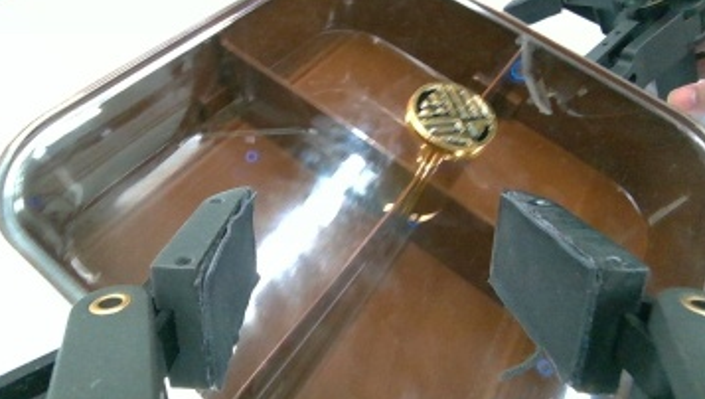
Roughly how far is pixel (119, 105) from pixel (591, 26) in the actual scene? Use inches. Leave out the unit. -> 14.6
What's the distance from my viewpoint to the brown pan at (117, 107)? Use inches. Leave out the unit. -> 7.3
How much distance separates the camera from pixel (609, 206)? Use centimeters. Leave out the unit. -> 25.8
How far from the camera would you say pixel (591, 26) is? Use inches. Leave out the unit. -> 14.4
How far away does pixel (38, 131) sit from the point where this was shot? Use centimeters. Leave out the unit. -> 16.1
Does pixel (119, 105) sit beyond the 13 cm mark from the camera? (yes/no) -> Yes.
